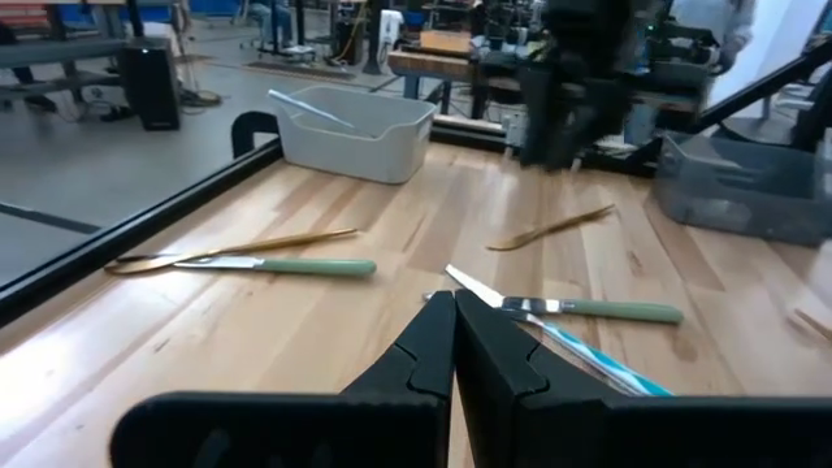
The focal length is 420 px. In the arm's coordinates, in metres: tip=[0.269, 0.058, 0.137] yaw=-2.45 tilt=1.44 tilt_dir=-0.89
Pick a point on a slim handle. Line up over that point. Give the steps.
Slim handle: pixel (281, 265)
Spot straight below the gripper: below the image
Gap right in the image: about -0.121 m
Gap up in the image: about 0.224 m
Image right, in the arm's axes = (cos(yaw), sin(yaw)) = (cos(-2.45), sin(-2.45)) = (-0.770, -0.638)
Image up, in the arm's axes = (-sin(yaw), cos(yaw)) = (0.638, -0.770)
Move = gap right * image right + gap up * image up = -0.121 * (-0.770, -0.638) + 0.224 * (0.638, -0.770) = (0.236, -0.095) m
Target = tip + move = (0.269, 0.058) + (0.236, -0.095) = (0.505, -0.037) m
Distance to move = sqrt(0.236^2 + (-0.095)^2) = 0.254 m
Lined up already (within 0.02 m)? 0.254 >= 0.02, so no
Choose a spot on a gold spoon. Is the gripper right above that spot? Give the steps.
Gold spoon: pixel (143, 265)
Spot straight below the gripper: below the image
Gap right in the image: about -0.236 m
Gap up in the image: about 0.215 m
Image right, in the arm's axes = (cos(yaw), sin(yaw)) = (cos(-2.45), sin(-2.45)) = (-0.770, -0.638)
Image up, in the arm's axes = (-sin(yaw), cos(yaw)) = (0.638, -0.770)
Move = gap right * image right + gap up * image up = -0.236 * (-0.770, -0.638) + 0.215 * (0.638, -0.770) = (0.319, -0.015) m
Target = tip + move = (0.269, 0.058) + (0.319, -0.015) = (0.588, 0.043) m
Distance to move = sqrt(0.319^2 + (-0.015)^2) = 0.319 m
Lined up (within 0.02 m)? 0.319 >= 0.02, so no
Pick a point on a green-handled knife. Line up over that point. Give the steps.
Green-handled knife: pixel (328, 267)
Spot straight below the gripper: below the image
Gap right in the image: about -0.081 m
Gap up in the image: about 0.224 m
Image right, in the arm's axes = (cos(yaw), sin(yaw)) = (cos(-2.45), sin(-2.45)) = (-0.770, -0.638)
Image up, in the arm's axes = (-sin(yaw), cos(yaw)) = (0.638, -0.770)
Move = gap right * image right + gap up * image up = -0.081 * (-0.770, -0.638) + 0.224 * (0.638, -0.770) = (0.205, -0.121) m
Target = tip + move = (0.269, 0.058) + (0.205, -0.121) = (0.474, -0.063) m
Distance to move = sqrt(0.205^2 + (-0.121)^2) = 0.238 m
Lined up already (within 0.02 m)? 0.238 >= 0.02, so no
